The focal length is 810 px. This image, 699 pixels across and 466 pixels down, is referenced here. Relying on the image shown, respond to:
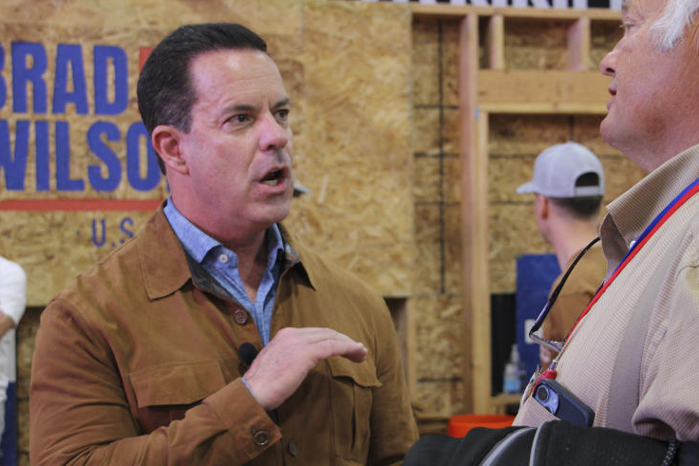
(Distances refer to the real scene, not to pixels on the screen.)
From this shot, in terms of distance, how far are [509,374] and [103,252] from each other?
2826 mm

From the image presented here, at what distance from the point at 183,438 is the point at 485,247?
4289 millimetres

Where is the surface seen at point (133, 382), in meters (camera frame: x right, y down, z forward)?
(-0.45, 0.31, 1.68)

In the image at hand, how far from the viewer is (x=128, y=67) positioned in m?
5.14

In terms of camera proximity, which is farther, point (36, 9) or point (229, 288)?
point (36, 9)

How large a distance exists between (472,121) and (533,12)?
90 centimetres

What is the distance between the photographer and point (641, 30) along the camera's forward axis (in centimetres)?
140

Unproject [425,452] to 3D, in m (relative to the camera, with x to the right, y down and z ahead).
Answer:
(0.11, 0.32, 1.17)

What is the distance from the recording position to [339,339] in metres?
1.66

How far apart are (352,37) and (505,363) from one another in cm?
251

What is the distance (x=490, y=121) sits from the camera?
19.4ft

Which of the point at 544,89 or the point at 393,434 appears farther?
the point at 544,89

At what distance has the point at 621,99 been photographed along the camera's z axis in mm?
1425

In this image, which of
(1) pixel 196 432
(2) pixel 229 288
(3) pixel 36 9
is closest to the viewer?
(1) pixel 196 432

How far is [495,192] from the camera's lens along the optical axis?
5913mm

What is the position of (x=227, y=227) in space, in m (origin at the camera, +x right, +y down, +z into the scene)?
(-0.29, -0.01, 1.93)

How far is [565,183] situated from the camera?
361 centimetres

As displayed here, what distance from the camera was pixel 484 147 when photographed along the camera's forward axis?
5641 millimetres

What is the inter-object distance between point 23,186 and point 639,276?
4552 millimetres

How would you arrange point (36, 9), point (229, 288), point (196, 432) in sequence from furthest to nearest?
point (36, 9) > point (229, 288) > point (196, 432)

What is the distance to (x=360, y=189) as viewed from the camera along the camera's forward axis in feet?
17.8

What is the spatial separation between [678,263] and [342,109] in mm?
4437

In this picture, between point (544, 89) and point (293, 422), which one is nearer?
point (293, 422)
